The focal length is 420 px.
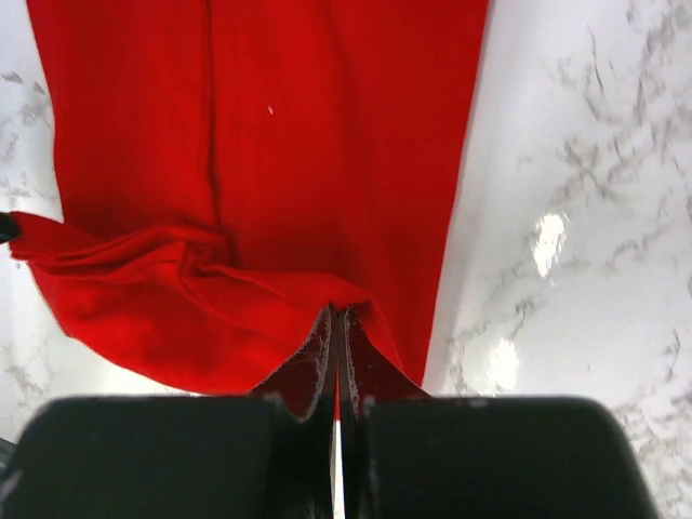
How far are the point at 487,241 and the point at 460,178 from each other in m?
0.032

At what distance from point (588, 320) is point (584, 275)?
0.022 m

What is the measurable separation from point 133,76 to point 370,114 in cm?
13.3

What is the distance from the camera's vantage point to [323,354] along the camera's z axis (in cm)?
10.2

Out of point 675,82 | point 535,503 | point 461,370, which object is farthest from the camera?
point 461,370

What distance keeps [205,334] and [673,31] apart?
0.251 m

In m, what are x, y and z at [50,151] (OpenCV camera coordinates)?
(-0.189, -0.070, 0.269)

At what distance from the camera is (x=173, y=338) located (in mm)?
246

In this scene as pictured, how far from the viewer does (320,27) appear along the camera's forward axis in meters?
0.188

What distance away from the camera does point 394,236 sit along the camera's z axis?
20.1cm

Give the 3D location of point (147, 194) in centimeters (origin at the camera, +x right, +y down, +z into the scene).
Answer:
(-11.2, -3.8, 23.9)

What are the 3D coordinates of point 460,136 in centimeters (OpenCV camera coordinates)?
(5.1, -5.4, 18.5)

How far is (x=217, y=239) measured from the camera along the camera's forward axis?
0.752 ft

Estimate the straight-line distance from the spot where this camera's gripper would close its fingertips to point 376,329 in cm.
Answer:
6.1

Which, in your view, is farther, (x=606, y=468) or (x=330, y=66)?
(x=330, y=66)

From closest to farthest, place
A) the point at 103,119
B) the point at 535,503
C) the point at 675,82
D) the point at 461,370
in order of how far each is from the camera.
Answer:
the point at 535,503
the point at 675,82
the point at 461,370
the point at 103,119

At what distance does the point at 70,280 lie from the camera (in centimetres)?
24.3

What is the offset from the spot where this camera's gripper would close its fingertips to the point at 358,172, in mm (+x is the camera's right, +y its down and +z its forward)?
(9, -62, 50)

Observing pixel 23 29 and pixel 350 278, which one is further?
pixel 23 29

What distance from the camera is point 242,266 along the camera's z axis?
23.0 cm

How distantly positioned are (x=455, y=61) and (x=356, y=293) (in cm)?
11.0

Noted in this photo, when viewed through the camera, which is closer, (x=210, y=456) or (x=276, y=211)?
(x=210, y=456)

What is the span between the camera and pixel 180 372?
0.811 feet

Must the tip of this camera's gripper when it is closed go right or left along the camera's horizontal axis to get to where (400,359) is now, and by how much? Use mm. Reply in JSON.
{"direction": "right", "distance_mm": 30}

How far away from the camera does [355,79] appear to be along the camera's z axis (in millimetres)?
190

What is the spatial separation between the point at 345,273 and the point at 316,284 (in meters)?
0.019

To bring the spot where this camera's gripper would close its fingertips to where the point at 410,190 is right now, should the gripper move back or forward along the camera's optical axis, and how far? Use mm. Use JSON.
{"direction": "forward", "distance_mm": 46}
